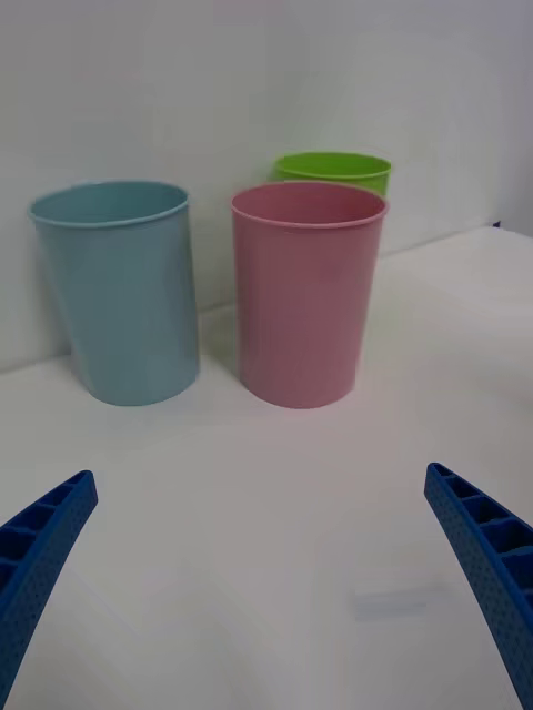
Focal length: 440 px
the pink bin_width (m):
0.142
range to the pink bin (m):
0.414
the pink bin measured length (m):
0.268
